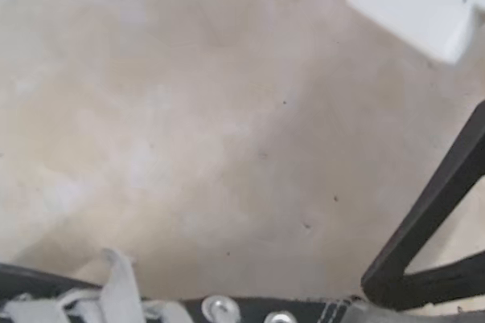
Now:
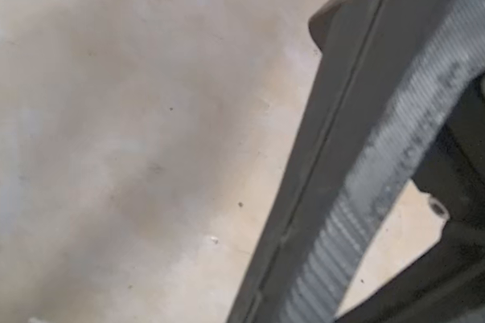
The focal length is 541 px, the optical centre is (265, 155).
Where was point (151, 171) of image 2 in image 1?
[259, 157]
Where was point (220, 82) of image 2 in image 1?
[333, 84]
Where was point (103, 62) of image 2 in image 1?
[230, 54]
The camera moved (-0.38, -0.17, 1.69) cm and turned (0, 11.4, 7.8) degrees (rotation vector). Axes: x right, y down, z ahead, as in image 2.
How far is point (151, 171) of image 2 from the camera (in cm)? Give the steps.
In image 1: (259, 157)
Lens distortion: small
Corrected for the turn = (259, 157) rotated by (0, -11.4, -7.8) degrees = (150, 165)
Shift in y = 165 - 171 = -6 px, too small to triangulate
Depth ~ 20.0 cm
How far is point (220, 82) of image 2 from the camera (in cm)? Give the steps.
In image 1: (333, 84)
Lens distortion: small, but non-square pixels can throw off triangulation
Depth ~ 24.1 cm
